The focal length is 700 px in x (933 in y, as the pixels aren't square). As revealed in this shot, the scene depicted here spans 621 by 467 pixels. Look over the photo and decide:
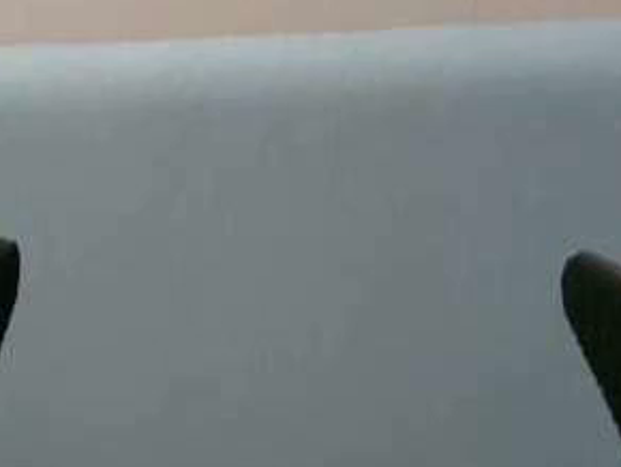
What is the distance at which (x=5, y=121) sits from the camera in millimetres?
404

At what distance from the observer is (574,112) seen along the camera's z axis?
0.370 meters

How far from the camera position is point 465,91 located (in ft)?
1.243

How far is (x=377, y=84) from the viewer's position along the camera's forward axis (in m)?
0.388

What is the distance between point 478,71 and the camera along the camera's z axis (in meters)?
0.377

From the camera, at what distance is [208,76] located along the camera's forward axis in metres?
0.405

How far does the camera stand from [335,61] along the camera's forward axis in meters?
0.395
